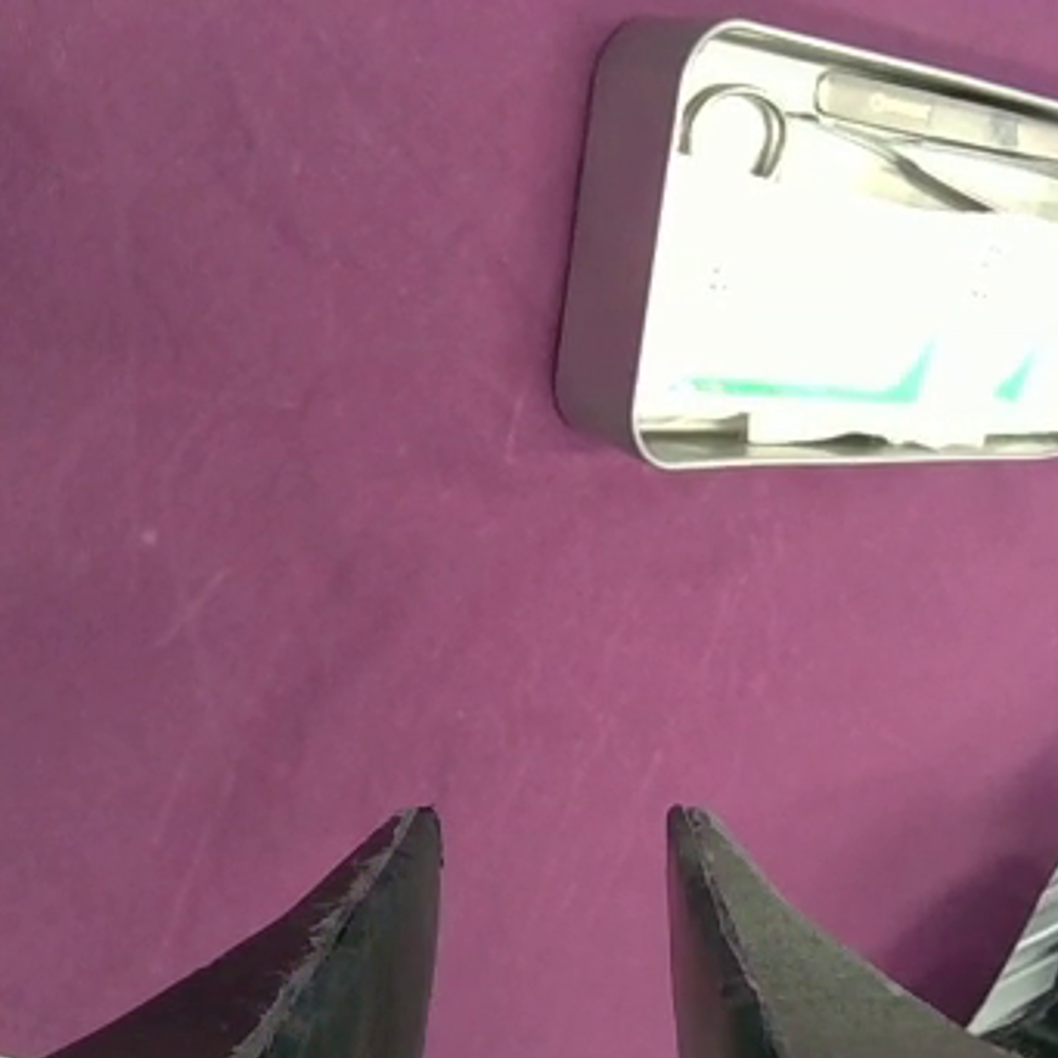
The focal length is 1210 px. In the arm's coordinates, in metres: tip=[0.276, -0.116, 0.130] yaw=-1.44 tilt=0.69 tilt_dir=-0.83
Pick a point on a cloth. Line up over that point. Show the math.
Cloth: pixel (116, 522)
Spot straight below the gripper: (234, 518)
Gap right in the picture ≈ -0.021 m
Gap up in the picture ≈ 0.004 m
Picture right, in the arm's axes = (cos(yaw), sin(yaw)) = (cos(-1.44), sin(-1.44)) = (0.130, -0.991)
Picture up, in the arm's axes = (-sin(yaw), cos(yaw)) = (0.991, 0.130)
Move = gap right × picture right + gap up × picture up = -0.021 × (0.130, -0.991) + 0.004 × (0.991, 0.130) = (0.001, 0.021) m
Target = tip + move = (0.276, -0.116) + (0.001, 0.021) = (0.277, -0.095) m
Distance to move = √(0.001² + 0.021²) = 0.021 m
Already lined up (within 0.02 m)? 0.021 ≥ 0.02, so no
